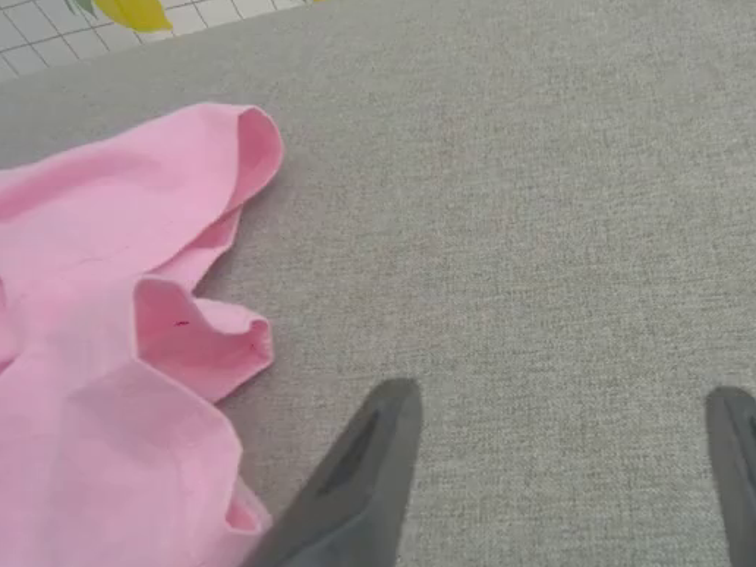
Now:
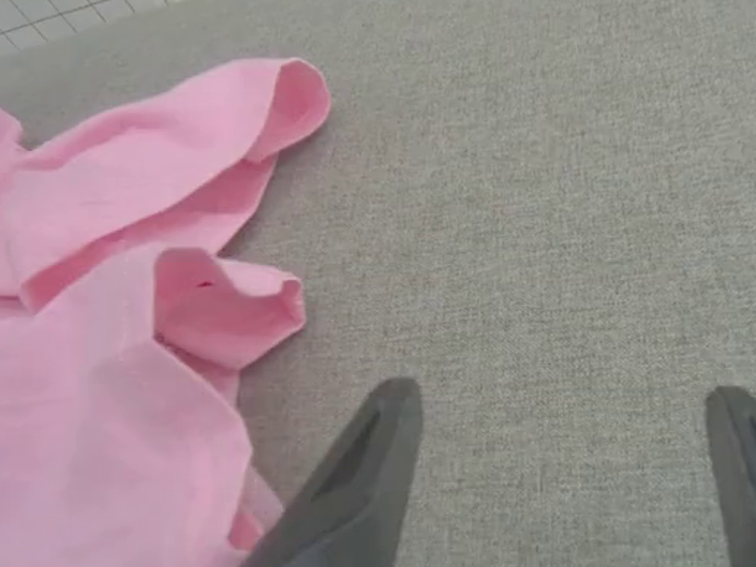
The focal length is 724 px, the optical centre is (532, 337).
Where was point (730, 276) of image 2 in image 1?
[659, 323]
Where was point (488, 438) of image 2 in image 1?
[433, 472]
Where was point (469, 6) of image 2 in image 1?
[429, 62]
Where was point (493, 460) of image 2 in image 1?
[436, 493]
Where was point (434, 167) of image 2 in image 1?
[391, 215]
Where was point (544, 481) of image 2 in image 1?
[483, 512]
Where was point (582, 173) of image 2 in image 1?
[528, 224]
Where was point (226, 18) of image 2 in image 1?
[196, 63]
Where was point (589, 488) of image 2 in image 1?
[524, 519]
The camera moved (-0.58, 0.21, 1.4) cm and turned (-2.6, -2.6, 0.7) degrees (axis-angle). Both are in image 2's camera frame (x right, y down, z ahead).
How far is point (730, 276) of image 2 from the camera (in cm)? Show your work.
Same point in image 1: (659, 323)
Lens distortion: small
Without the rotation = (659, 323) rotated by (2.6, 2.6, -0.7) degrees = (693, 288)
Disparity in x = 693 - 730 = -37 px
Pixels from centre = 693 - 532 = 161 px
Depth = (focal length * move right - pixels from centre * move ahead) / disparity = (724 * (-0.58) - 161 * 1.4) / (-37) = (-419.92 - 225.4) / (-37) = -645.32 / (-37) = 17.4 cm
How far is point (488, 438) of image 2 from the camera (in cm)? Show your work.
Same point in image 1: (433, 472)
Lens distortion: small
Without the rotation = (433, 472) rotated by (2.6, 2.6, -0.7) degrees = (468, 439)
Disparity in x = 468 - 488 = -20 px
Pixels from centre = 468 - 532 = -64 px
Depth = (focal length * move right - pixels from centre * move ahead) / disparity = (724 * (-0.58) - (-64) * 1.4) / (-20) = (-419.92 - (-89.6)) / (-20) = -330.32 / (-20) = 16.5 cm
